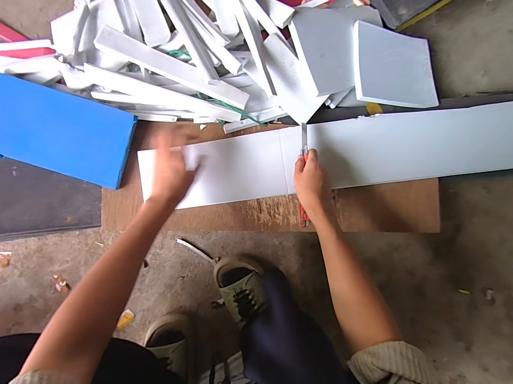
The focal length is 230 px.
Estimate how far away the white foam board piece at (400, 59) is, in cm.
49.6
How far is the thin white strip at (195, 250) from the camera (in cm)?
52.9
